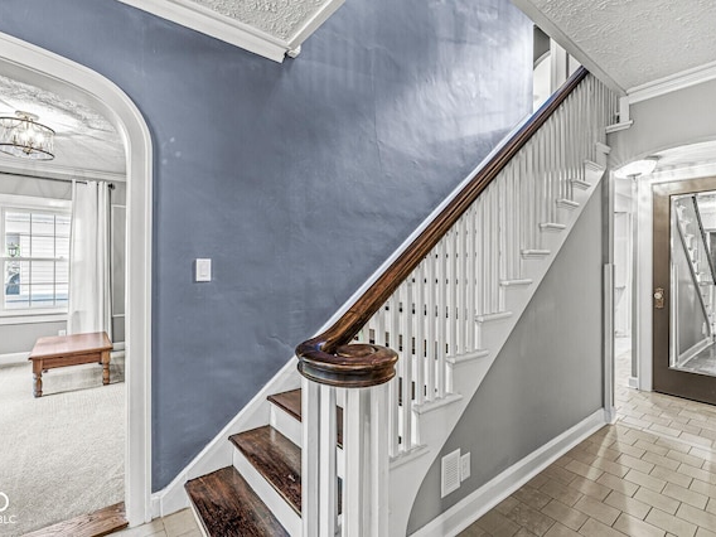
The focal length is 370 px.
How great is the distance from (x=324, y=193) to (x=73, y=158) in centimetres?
382

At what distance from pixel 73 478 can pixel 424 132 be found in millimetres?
3267

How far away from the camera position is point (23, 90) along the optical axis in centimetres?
265

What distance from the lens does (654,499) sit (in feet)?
6.90

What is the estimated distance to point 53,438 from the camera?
255 cm

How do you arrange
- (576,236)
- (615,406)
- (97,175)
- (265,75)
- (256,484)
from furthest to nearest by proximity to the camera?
(97,175)
(615,406)
(576,236)
(265,75)
(256,484)

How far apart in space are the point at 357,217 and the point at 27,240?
467 cm

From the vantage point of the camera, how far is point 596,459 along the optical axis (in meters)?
2.51

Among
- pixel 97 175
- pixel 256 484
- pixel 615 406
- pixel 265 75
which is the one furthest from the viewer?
pixel 97 175

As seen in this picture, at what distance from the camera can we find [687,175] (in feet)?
12.0

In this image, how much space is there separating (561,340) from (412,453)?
1589 millimetres

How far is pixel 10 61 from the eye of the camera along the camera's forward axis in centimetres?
138

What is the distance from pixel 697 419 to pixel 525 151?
298 centimetres

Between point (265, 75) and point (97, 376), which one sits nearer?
point (265, 75)

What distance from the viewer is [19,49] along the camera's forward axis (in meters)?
1.40

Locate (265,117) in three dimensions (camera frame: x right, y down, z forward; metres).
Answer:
(-0.53, -0.85, 2.08)

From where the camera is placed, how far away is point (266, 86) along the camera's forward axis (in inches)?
82.1

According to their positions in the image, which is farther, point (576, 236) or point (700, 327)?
point (700, 327)

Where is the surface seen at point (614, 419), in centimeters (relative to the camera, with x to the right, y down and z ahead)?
(209, 123, 312)

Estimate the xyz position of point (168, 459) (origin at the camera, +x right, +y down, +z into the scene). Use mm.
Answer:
(-925, 929, 1778)

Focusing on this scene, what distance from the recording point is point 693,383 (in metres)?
3.67

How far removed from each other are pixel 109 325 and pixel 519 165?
207 inches
